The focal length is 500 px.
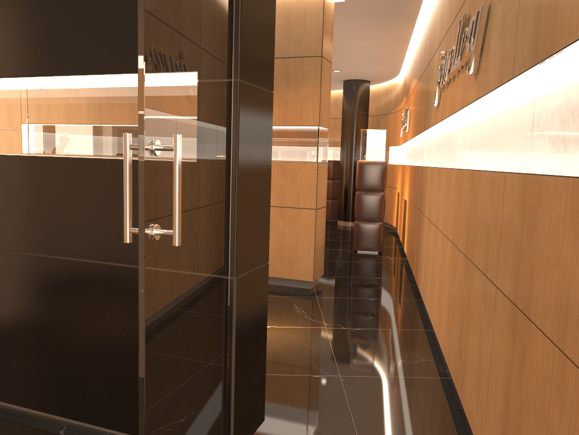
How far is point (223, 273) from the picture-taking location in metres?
2.17

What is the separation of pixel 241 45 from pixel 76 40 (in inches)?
34.8

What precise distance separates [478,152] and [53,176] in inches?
90.1

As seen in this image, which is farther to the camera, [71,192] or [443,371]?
[443,371]

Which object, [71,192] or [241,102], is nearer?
[241,102]

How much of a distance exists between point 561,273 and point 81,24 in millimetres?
2315

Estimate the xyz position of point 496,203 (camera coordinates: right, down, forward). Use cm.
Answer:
(96, -6, 234)

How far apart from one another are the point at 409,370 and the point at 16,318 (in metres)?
2.57

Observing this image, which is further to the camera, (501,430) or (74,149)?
(74,149)

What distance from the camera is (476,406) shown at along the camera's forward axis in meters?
2.53

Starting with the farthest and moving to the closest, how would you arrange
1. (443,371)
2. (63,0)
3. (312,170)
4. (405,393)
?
(312,170), (443,371), (405,393), (63,0)

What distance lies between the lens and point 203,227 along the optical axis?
1.88 m

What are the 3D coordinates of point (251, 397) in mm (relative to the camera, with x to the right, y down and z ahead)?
(-191, 915, 2549)

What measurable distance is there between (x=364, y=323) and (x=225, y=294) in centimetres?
267

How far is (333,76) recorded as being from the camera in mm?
10904

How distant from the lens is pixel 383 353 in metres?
3.90

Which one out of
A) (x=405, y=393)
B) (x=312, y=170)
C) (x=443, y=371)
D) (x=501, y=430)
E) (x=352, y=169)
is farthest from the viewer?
(x=352, y=169)

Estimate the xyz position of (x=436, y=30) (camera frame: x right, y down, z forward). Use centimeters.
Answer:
(148, -188, 505)

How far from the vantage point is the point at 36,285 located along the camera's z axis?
2.68m

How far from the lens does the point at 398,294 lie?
5.67 m

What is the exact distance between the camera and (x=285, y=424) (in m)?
2.81

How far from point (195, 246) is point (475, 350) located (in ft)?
5.43

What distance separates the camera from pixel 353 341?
4143mm
